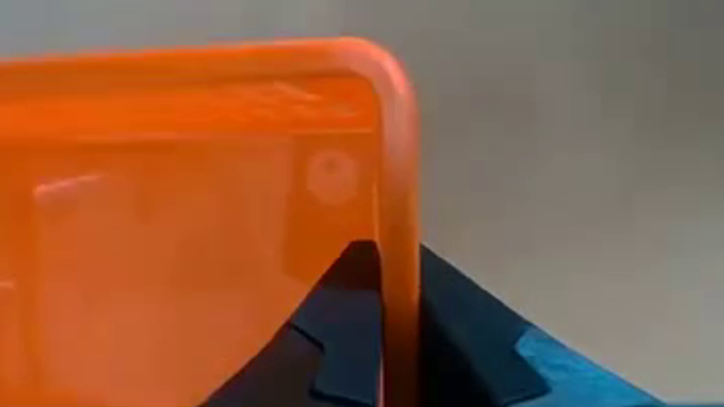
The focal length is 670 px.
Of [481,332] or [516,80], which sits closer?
[481,332]

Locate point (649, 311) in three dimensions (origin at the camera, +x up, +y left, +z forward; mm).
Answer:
(-31, -82, 195)

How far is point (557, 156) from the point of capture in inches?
7.80

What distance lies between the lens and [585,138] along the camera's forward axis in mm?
196

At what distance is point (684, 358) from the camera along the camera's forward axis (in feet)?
0.63

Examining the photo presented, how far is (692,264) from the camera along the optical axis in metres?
0.19

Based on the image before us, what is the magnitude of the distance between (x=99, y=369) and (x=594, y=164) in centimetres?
16.2

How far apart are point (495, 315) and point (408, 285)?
1.3cm

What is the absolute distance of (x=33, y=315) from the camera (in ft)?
0.68

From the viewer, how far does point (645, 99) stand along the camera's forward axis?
7.56 inches

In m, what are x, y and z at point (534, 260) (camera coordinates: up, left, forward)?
(-0.017, -0.051, 0.201)

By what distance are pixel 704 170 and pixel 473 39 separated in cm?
7.5

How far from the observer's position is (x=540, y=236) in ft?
0.66

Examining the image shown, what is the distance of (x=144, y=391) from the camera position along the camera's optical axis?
204mm

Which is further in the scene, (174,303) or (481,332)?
(174,303)

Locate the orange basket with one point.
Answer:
(395, 189)

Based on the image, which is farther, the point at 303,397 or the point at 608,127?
the point at 608,127
